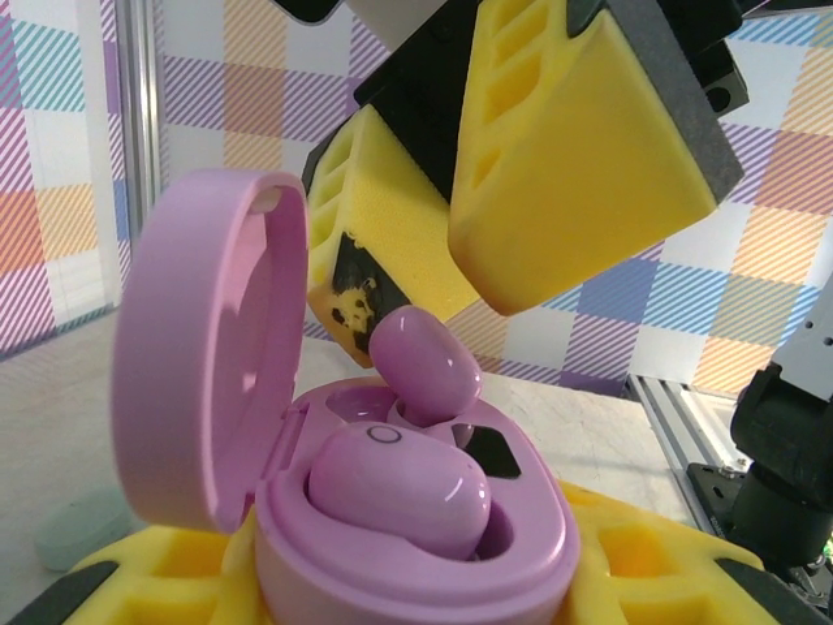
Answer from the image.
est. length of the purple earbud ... 0.020 m
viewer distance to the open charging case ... 0.051 m
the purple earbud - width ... 0.014 m
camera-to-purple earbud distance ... 0.081 m
